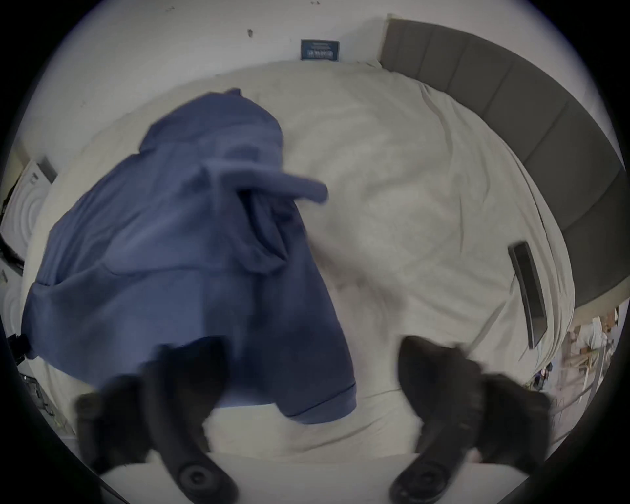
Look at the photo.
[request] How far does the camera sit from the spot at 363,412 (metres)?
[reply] 0.102
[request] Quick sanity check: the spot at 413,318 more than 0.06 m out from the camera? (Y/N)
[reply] Y
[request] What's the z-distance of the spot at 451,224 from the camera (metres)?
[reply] 0.169
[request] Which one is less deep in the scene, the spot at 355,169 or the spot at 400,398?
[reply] spot at 400,398
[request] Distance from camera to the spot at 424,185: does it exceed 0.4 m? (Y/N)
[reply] N
